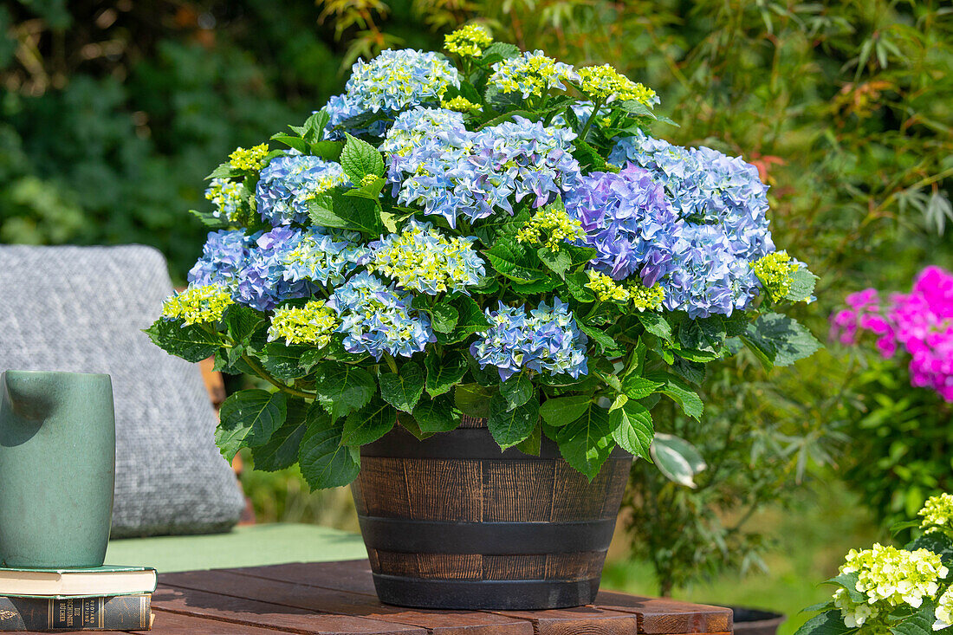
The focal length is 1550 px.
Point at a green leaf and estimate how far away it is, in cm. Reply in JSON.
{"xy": [326, 453], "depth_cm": 169.5}
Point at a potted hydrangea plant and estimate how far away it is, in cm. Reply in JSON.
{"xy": [476, 311], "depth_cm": 162.0}
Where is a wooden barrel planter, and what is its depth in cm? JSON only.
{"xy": [483, 521], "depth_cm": 171.6}
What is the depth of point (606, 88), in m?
1.712
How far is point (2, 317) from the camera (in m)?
2.480
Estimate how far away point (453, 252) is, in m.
1.606
